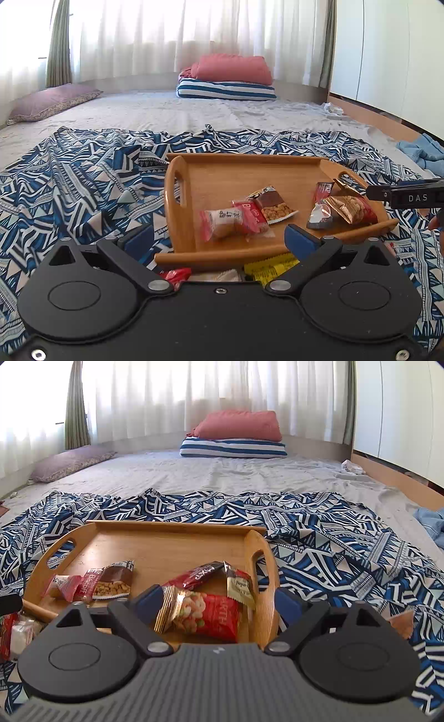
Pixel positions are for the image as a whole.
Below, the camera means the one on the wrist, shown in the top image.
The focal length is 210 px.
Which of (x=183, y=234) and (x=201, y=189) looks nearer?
(x=183, y=234)

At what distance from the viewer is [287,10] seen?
125.0cm

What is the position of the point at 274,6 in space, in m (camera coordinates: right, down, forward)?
(0.437, -1.378, 1.234)

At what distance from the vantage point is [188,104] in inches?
40.08

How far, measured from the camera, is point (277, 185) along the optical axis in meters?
0.360

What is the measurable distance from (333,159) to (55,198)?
596 millimetres

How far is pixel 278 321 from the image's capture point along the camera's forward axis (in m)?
0.044

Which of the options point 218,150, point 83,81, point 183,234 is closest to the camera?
point 183,234

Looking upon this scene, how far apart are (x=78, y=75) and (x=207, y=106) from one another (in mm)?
1207

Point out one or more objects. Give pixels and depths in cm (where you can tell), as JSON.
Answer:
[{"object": "red wrapper", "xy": [177, 275], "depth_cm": 16.8}, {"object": "bed", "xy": [166, 111], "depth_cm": 83.2}, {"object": "purple pillow", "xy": [53, 101], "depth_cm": 87.7}, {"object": "brown peanut bar", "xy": [273, 206], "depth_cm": 28.4}, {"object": "blue-and-white patterned cloth", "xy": [83, 178], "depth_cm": 32.7}, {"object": "clear-and-red cake packet", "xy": [222, 223]}]

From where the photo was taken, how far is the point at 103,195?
28.8 cm

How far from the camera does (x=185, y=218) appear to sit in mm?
245

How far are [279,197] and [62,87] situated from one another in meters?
1.538

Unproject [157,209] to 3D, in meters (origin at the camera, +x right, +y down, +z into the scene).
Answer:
(-0.090, 0.049, 0.283)

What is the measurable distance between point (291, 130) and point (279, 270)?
61.7 cm

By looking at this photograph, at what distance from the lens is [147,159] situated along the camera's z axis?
14.89 inches

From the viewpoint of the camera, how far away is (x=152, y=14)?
114.5cm

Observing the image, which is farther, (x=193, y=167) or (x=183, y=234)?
(x=193, y=167)
